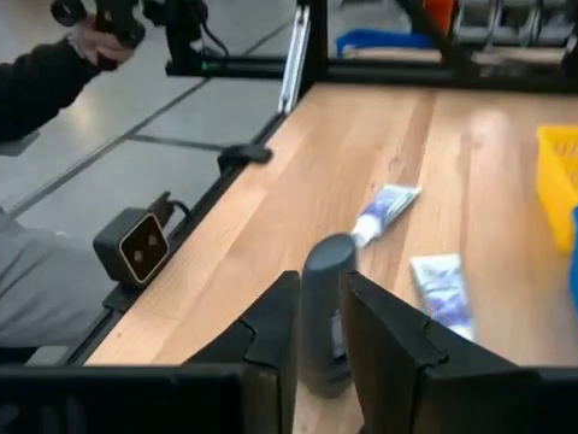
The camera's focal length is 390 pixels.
**Depth reading at the spot at (466, 146), in centimetres? Number only.**
42.9

**Quick one: depth of the spot at (93, 263), in centimetres? Number only.**
66.2

**Report the depth value at the spot at (295, 230). (Unit: centimetres) Number only.**
34.4

**Less than 80 centimetres from the camera: is that where the spot at (452, 40) is? Reply YES or NO.**
YES

